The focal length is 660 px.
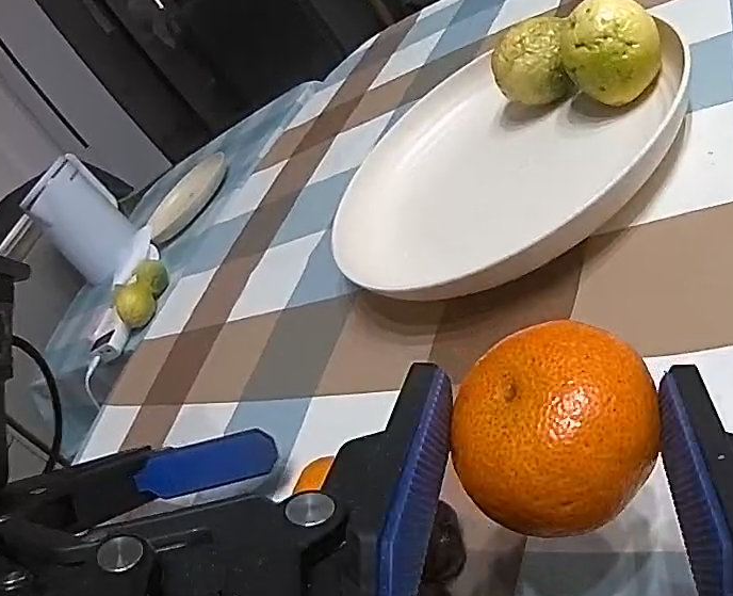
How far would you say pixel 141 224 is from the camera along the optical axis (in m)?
1.37

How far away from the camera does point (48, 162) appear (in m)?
3.64

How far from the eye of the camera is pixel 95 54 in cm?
308.2

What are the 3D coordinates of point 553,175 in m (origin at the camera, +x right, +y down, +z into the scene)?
(0.088, -0.058, 0.298)

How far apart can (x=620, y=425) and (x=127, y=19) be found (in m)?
3.22

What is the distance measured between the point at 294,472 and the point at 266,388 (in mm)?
73

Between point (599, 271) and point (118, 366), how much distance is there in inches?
31.93

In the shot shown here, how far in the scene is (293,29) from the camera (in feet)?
7.76

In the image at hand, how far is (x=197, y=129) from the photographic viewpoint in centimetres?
322.9

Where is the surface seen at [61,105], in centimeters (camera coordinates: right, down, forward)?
(-186.1, -102.9, 344.1)

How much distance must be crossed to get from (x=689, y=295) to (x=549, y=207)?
95mm

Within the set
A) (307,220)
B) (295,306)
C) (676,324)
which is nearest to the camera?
(676,324)

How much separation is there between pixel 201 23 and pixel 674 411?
281.6 cm

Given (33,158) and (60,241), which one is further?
(33,158)

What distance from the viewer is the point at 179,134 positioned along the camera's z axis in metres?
3.34

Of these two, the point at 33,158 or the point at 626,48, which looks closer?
the point at 626,48

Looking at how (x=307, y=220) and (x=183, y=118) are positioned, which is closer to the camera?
(x=307, y=220)

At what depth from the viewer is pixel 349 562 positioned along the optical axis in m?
0.08

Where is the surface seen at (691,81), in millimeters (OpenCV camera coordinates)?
(155, -105, 277)

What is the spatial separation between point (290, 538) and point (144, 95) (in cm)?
349.2

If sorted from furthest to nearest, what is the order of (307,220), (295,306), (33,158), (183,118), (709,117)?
(33,158)
(183,118)
(307,220)
(295,306)
(709,117)

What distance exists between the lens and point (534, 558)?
183 millimetres

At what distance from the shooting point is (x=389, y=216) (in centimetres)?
36.6
